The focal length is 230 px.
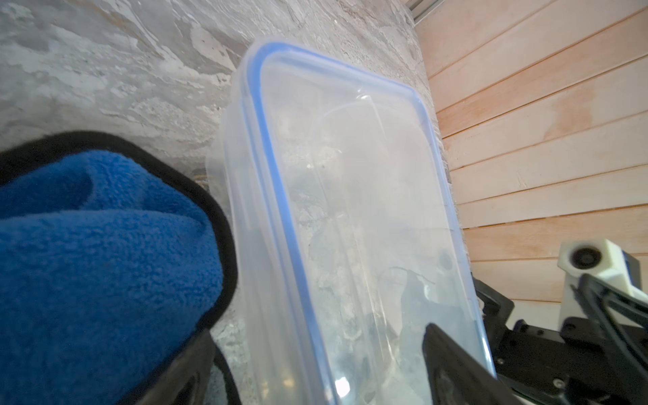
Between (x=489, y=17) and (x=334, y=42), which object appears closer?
(x=334, y=42)

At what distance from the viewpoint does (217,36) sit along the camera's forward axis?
0.164m

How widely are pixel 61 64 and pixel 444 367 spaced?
205mm

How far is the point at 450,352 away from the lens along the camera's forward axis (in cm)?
7.7

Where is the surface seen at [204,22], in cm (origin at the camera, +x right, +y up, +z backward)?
(-8.0, 12.1, -16.0)

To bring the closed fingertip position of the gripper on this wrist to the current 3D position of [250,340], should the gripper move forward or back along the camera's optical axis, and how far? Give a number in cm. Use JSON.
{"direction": "forward", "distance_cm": 4.7}

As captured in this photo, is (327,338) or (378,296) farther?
(378,296)

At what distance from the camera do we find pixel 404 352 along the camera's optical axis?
0.239 meters

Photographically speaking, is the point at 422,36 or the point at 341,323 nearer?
the point at 341,323

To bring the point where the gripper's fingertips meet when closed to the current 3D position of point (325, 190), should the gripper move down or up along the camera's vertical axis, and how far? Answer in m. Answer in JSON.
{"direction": "up", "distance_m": 0.065}

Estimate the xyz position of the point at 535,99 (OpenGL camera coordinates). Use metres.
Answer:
(0.365, 0.170, -0.380)

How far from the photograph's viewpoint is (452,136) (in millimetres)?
473

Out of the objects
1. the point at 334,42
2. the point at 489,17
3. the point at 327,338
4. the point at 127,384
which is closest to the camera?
the point at 127,384

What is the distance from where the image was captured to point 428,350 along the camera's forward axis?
90 millimetres

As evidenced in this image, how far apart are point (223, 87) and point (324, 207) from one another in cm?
11.5

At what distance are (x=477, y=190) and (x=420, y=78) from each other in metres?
0.237

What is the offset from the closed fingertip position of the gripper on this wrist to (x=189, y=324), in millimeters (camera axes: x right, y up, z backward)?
(-44, 13, 17)

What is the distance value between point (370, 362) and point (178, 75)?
0.256 meters

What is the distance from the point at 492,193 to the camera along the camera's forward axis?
1.445 feet

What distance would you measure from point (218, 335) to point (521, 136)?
1.734ft

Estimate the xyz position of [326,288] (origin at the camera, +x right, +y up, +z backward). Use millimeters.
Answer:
(7, -63, -188)

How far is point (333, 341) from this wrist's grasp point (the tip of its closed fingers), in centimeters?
10.2

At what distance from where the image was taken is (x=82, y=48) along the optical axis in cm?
11.4

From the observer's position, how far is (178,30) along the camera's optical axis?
14.7 cm

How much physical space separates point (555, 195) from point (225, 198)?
0.513m

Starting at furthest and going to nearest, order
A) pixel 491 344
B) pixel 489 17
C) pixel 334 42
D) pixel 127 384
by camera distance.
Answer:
pixel 489 17
pixel 334 42
pixel 491 344
pixel 127 384

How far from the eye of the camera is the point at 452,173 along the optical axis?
1.588 ft
